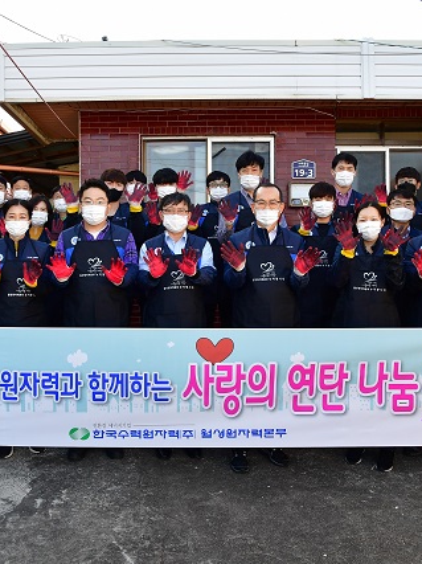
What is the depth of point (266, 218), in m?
3.340
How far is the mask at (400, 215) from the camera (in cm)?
387.0
